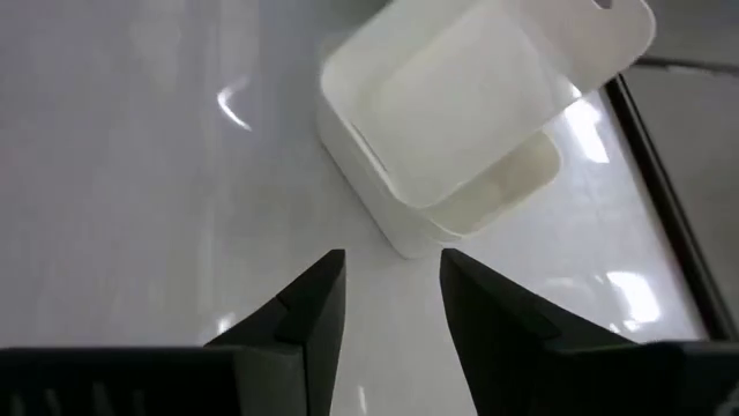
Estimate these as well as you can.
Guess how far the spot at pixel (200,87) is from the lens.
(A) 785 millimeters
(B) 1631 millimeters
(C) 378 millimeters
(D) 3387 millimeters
C
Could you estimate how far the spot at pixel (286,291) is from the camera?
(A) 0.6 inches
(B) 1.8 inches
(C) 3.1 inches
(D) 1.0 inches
C
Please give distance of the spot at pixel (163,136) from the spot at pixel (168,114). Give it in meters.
0.024 meters
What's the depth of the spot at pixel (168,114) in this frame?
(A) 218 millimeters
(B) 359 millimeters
B
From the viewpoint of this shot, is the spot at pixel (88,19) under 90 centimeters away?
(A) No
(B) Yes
B
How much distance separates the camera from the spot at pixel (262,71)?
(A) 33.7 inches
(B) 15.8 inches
B
